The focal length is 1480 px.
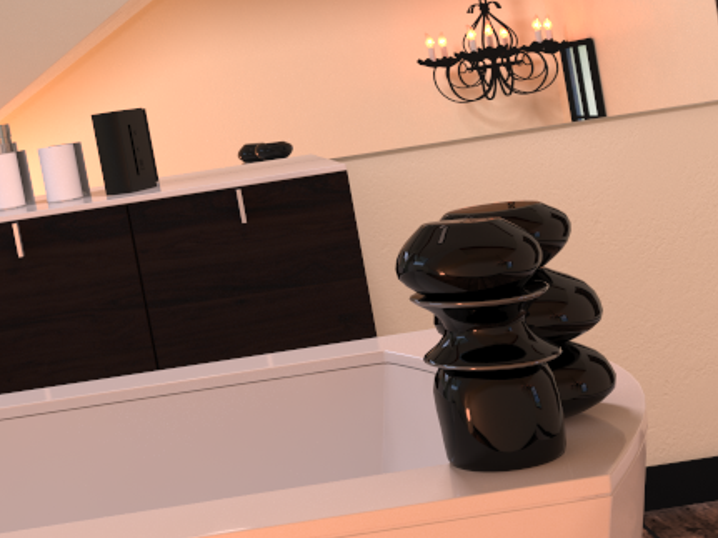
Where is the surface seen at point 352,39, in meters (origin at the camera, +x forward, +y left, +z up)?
(3.06, 0.01, 0.48)

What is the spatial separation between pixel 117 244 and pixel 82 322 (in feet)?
0.52

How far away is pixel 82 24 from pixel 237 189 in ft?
1.89

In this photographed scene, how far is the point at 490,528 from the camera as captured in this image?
119 cm

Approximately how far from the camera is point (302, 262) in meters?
2.74

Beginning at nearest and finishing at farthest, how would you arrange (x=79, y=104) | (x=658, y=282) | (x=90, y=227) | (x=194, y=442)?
(x=194, y=442) → (x=90, y=227) → (x=79, y=104) → (x=658, y=282)

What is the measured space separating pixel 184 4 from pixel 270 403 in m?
1.39

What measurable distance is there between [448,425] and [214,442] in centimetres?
67

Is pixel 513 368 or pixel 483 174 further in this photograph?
pixel 483 174

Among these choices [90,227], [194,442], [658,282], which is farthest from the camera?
[658,282]

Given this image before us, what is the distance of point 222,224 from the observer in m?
2.71

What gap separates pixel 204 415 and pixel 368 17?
1421 millimetres

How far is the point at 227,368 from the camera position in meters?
1.88

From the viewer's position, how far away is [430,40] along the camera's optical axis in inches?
121

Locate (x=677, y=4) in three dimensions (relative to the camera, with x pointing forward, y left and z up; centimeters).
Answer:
(314, -66, 55)

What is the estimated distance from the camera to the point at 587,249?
3183mm

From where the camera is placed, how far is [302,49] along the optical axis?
305 cm

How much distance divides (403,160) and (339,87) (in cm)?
21

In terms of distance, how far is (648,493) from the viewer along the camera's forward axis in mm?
3261

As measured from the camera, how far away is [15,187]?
2.90m

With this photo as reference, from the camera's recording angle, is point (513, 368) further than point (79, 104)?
No

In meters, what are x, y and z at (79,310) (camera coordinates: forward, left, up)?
(2.70, 0.52, -0.08)

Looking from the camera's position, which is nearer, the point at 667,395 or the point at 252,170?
the point at 252,170
